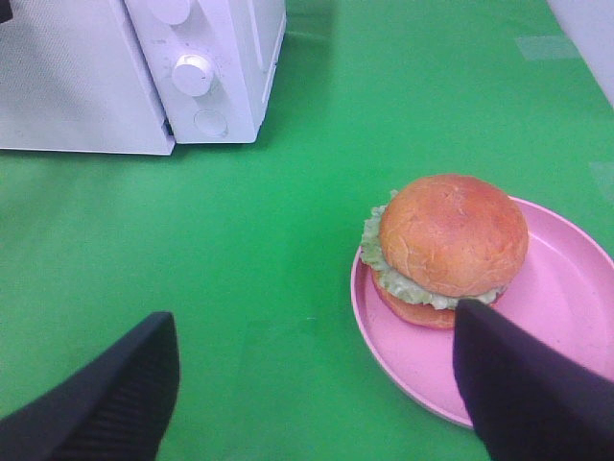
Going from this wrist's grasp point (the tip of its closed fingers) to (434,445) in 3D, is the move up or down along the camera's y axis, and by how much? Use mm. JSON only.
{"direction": "down", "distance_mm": 128}

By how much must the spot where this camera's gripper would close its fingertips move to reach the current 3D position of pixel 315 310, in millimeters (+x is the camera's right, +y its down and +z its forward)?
(7, 51, 287)

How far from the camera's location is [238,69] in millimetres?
461

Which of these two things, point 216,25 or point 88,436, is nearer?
point 88,436

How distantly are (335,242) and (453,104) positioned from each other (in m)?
0.254

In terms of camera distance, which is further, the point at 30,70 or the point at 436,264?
the point at 30,70

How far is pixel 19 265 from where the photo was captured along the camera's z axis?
46.1 centimetres

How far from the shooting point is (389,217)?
0.363 m

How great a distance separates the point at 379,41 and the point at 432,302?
18.10 inches

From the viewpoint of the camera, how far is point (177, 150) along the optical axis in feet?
1.831

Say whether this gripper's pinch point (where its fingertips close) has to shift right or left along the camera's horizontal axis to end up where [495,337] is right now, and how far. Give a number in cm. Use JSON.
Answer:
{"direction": "right", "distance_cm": 3.9}

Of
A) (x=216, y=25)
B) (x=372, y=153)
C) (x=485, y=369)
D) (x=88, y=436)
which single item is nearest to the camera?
(x=88, y=436)

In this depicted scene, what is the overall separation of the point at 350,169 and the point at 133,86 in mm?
238

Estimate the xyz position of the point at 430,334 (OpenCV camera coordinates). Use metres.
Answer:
(0.098, 0.096, 0.381)

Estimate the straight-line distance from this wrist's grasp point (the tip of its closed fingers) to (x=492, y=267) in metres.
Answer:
0.238

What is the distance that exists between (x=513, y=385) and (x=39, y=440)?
0.267 ft

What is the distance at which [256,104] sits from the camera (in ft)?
1.725

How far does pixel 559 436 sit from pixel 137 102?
1.636 feet

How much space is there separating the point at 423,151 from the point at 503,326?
17.49 inches

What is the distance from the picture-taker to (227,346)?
1.283ft

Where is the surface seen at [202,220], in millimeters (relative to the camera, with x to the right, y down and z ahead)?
(-105, 7, 484)

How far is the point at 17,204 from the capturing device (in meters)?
0.517

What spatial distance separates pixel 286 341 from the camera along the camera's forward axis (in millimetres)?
390

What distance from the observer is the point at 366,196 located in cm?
49.1

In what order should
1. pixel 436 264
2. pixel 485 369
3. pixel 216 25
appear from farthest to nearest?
pixel 216 25 > pixel 436 264 > pixel 485 369

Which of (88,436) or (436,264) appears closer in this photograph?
(88,436)

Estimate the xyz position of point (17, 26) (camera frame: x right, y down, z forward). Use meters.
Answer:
(-0.264, -0.170, 0.442)
